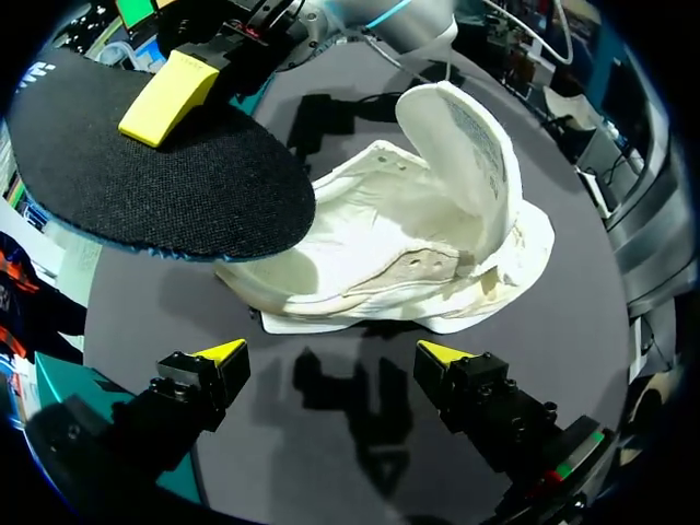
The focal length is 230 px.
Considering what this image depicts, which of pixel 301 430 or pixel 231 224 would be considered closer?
pixel 231 224

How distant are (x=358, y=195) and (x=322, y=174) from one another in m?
0.131

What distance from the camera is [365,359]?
0.181 metres

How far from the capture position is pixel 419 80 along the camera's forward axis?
1.189ft

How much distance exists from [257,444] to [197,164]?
8.85 inches

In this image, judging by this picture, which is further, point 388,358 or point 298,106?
point 298,106

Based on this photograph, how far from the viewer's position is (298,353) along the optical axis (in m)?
0.189

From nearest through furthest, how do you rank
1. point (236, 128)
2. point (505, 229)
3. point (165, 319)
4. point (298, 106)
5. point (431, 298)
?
point (505, 229), point (236, 128), point (431, 298), point (165, 319), point (298, 106)

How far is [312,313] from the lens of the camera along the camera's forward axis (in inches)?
4.81

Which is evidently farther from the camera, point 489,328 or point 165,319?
point 165,319

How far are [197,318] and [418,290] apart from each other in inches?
8.82

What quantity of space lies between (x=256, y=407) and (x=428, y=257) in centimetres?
19.2

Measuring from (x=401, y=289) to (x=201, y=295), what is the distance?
21.6 centimetres

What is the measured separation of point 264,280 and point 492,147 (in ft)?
0.409

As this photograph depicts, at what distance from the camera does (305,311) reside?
12.2cm

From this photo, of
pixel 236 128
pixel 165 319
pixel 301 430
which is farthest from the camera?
pixel 165 319

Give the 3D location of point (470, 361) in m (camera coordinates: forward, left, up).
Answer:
(0.073, -0.049, -0.038)

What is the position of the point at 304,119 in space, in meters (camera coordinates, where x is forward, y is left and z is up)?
(0.327, 0.062, 0.234)

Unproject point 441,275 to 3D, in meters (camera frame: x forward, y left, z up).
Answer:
(0.112, -0.051, -0.007)

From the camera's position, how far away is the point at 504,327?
0.172 metres

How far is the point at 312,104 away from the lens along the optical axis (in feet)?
1.142

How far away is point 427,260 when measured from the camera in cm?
10.2

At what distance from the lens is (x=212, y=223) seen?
65mm
